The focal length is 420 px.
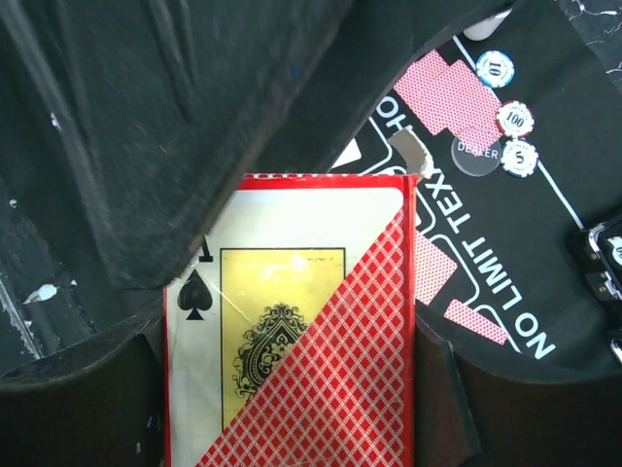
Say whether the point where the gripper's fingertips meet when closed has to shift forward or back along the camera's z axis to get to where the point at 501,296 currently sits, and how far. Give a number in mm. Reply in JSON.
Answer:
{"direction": "forward", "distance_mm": 261}

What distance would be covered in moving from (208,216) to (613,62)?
54.5cm

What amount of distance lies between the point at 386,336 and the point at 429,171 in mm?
351

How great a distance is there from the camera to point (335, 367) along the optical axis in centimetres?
10.1

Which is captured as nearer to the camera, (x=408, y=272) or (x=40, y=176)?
(x=408, y=272)

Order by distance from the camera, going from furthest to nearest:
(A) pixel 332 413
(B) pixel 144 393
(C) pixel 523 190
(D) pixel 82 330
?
(C) pixel 523 190, (D) pixel 82 330, (A) pixel 332 413, (B) pixel 144 393

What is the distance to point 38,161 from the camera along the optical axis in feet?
1.260

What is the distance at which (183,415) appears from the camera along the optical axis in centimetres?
8.5

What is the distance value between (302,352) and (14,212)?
15.33 inches

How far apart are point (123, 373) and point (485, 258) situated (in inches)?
15.55

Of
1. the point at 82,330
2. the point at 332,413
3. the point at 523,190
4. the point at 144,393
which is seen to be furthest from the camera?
the point at 523,190

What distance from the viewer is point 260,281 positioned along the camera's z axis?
10.4 cm

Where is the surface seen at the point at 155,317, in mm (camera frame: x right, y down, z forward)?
(-39, 21, 103)

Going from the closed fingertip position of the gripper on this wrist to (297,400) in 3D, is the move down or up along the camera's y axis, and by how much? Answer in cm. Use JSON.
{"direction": "down", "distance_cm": 2.0}

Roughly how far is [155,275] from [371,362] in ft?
0.158

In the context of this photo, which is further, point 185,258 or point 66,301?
point 66,301

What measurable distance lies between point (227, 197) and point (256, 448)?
66mm

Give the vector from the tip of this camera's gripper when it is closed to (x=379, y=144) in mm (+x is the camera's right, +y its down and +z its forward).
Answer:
(75, -108, 271)

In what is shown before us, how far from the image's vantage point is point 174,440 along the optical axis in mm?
79

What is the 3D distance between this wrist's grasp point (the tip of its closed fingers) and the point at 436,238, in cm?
29.3

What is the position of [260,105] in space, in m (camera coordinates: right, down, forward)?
(-0.008, -0.020, 0.064)

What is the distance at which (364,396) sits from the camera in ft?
0.333

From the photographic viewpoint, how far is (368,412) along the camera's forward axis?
0.319 ft

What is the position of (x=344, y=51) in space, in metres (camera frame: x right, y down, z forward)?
(0.012, -0.066, 0.152)

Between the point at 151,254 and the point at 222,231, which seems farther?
the point at 222,231

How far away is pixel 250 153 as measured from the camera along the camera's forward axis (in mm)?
69

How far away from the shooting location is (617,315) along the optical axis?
397 mm
